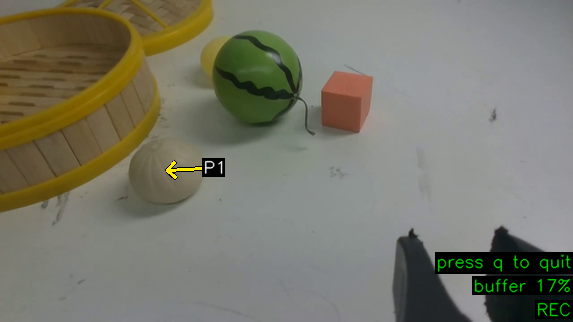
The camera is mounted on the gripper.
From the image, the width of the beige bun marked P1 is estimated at 0.052 m.
